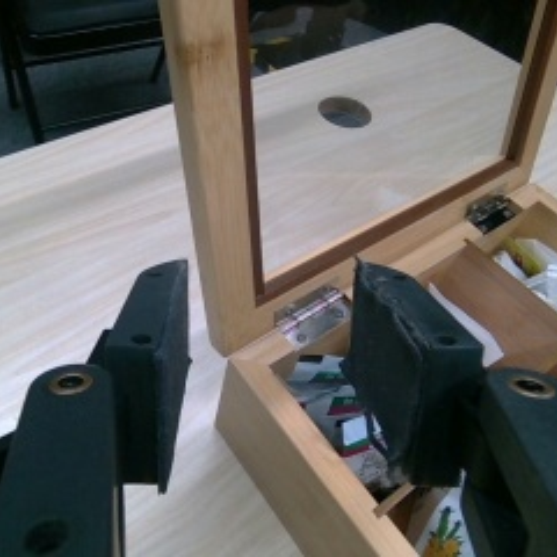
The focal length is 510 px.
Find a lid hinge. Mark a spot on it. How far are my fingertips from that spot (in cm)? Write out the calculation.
Where the fingertips would meet: at (272, 311), depth: about 11.4 cm
Lid hinge: at (316, 314), depth: about 22.9 cm
Forward = object depth - fingertip depth = 22.9 - 11.4 = 11.5 cm
Right of the fingertips: about 3.0 cm
Down from the fingertips: about 0.9 cm
Total distance = sqrt(forward^2 + right^2 + down^2) = sqrt(11.5^2 + 3.0^2 + 0.9^2) = 11.9 cm
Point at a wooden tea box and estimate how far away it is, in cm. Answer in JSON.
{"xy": [353, 154], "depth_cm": 21.8}
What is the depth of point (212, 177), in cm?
16.7
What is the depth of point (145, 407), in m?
0.07
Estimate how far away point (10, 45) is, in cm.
97.8
